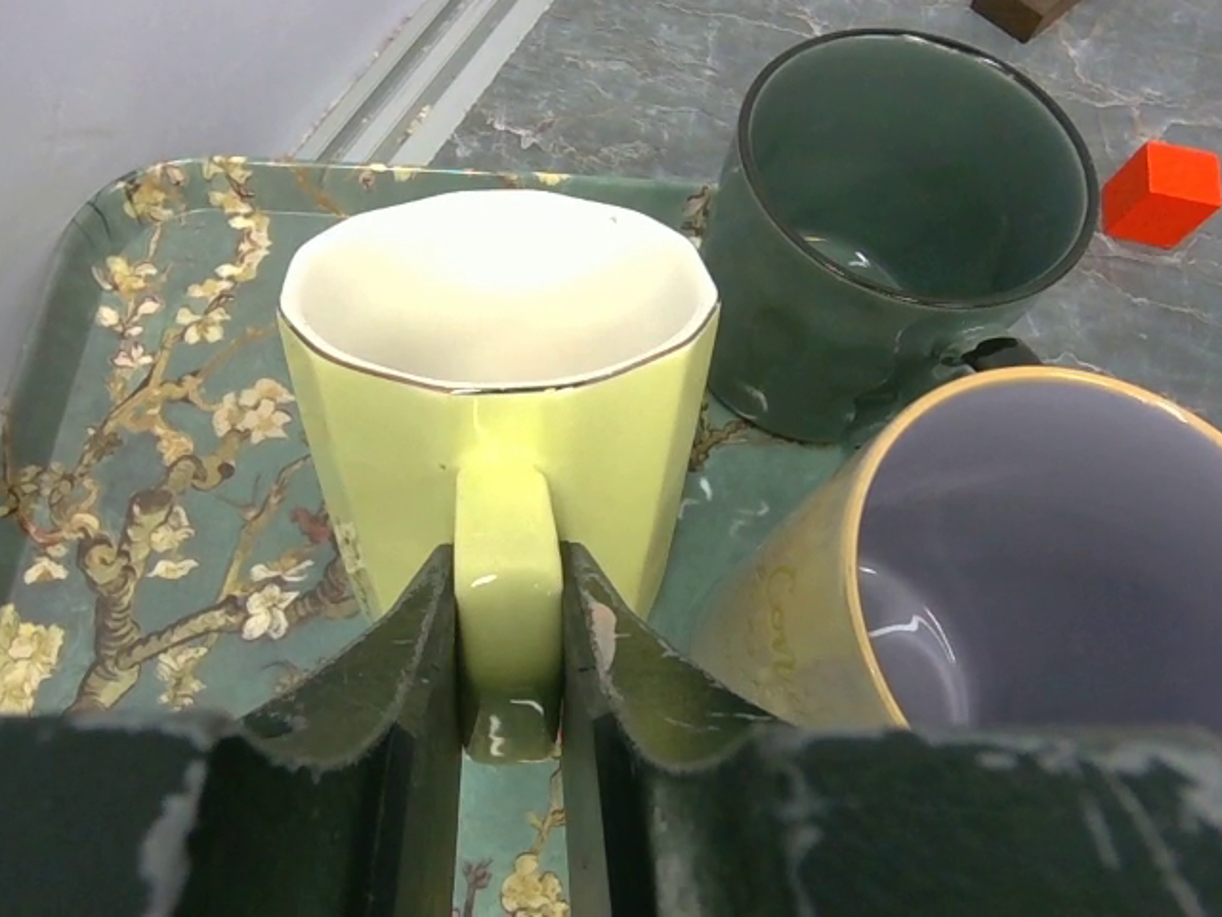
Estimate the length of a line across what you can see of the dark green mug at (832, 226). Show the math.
Physical span ≈ 7.8 cm
Edges: (719, 191), (1038, 292)
Apparent span = √((1038 - 719)² + (292 - 191)²) = 335 px
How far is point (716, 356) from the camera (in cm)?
25.7
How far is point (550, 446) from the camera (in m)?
0.143
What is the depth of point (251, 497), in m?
0.258
